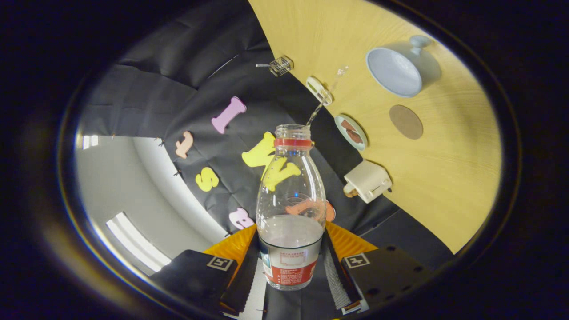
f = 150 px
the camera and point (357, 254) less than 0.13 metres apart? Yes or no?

Yes.

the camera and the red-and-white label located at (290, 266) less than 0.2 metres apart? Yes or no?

Yes.

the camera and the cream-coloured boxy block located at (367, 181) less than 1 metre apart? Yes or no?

Yes.

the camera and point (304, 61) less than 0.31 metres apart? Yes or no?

No.

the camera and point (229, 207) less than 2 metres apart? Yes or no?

Yes.

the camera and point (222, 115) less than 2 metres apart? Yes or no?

Yes.

